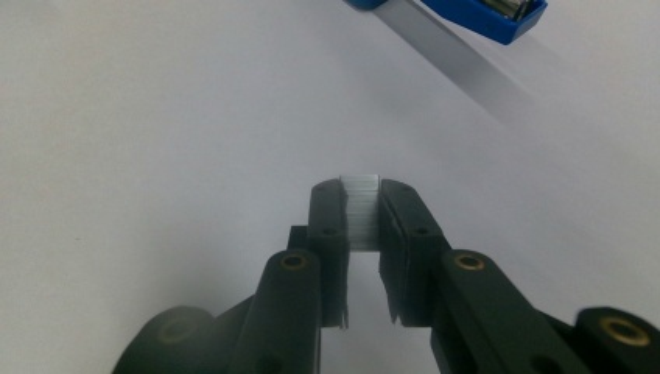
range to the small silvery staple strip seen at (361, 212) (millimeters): 91
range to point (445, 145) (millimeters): 171
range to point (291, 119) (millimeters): 179
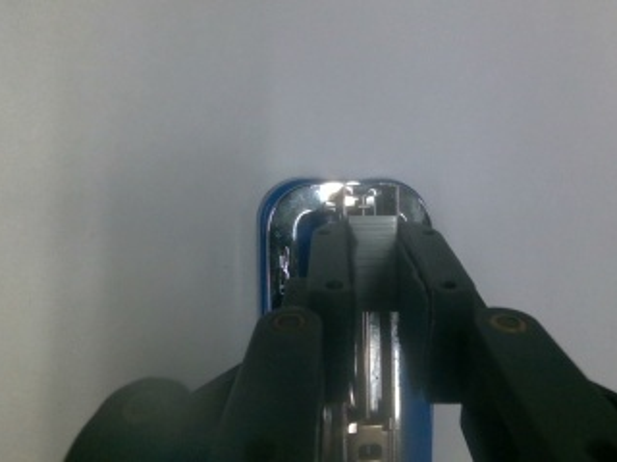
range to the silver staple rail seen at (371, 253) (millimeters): 92
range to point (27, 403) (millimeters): 135
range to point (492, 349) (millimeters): 60
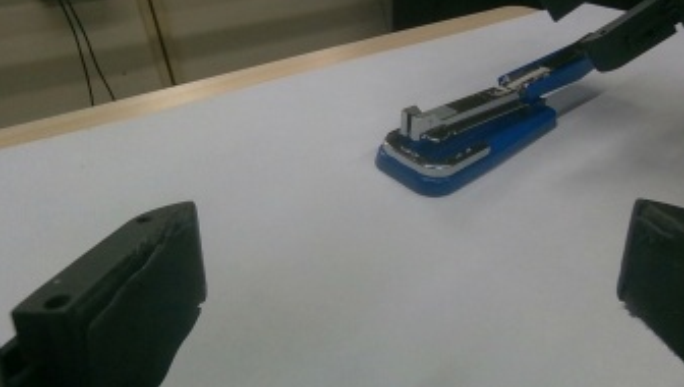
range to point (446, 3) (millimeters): 1302
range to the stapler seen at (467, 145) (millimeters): 261
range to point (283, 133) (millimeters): 317
